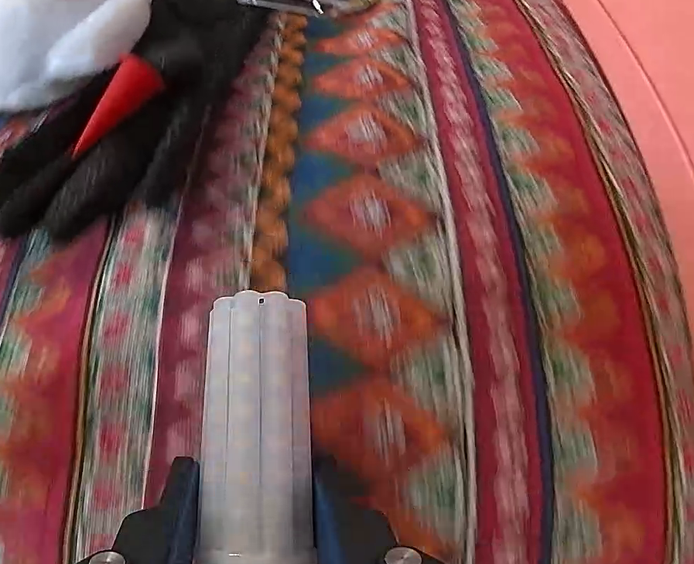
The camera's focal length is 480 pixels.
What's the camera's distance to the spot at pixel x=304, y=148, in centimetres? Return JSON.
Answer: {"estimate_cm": 19.7}
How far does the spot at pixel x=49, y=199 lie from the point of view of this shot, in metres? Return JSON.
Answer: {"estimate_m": 0.182}
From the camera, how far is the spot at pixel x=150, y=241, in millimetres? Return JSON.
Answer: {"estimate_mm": 178}
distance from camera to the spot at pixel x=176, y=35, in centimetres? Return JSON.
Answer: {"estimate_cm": 21.8}
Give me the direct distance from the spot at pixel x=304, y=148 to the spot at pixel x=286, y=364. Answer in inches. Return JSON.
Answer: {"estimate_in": 4.3}
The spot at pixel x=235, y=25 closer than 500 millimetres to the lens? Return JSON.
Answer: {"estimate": true}
